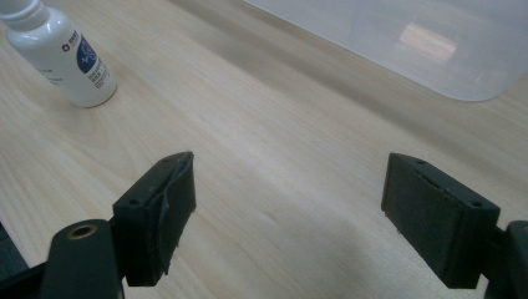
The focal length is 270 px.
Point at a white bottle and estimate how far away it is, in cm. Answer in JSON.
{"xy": [64, 52], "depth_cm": 14.2}
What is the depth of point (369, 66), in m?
0.176
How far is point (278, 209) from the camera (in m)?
0.135
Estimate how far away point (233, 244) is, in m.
0.128
